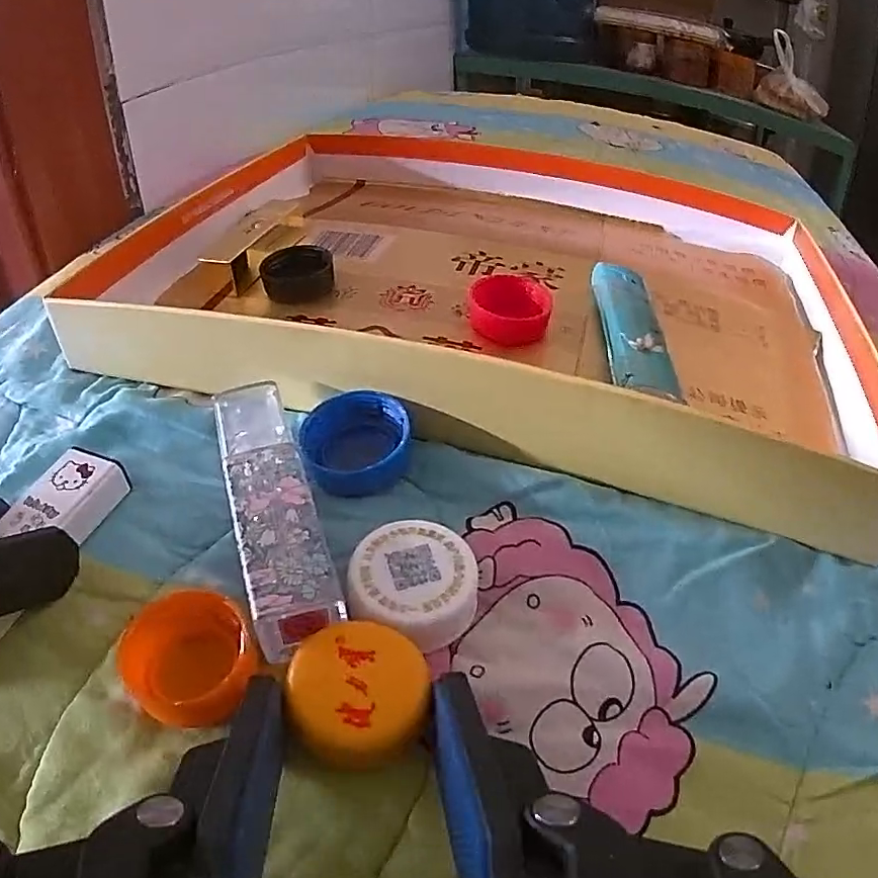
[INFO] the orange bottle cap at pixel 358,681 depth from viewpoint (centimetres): 11.8
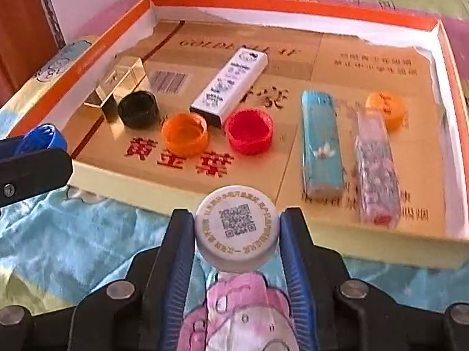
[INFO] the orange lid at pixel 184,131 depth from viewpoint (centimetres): 25.4
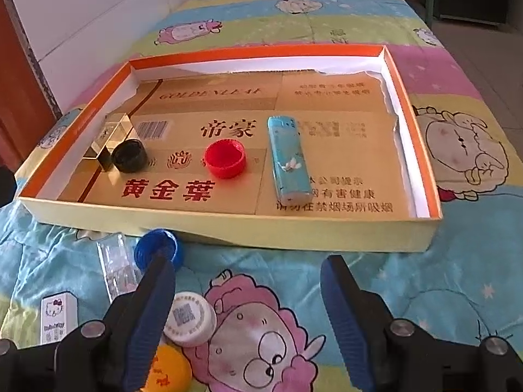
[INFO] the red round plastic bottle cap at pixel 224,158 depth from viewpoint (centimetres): 25.9
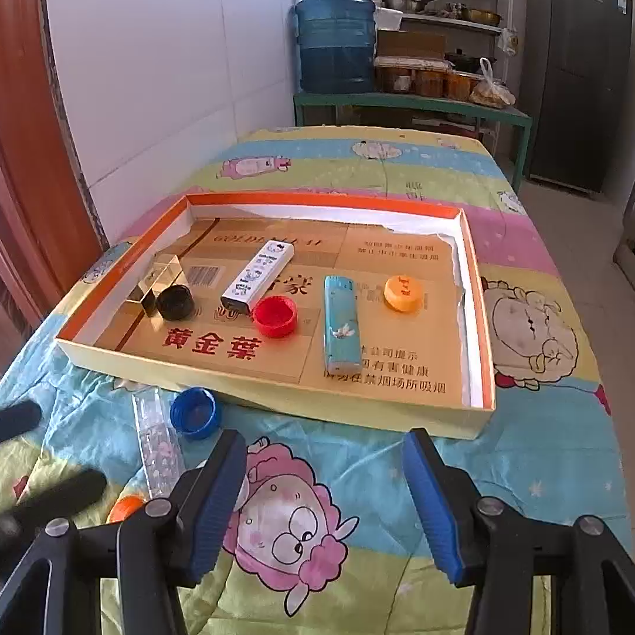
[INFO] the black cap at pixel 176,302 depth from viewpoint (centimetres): 26.5
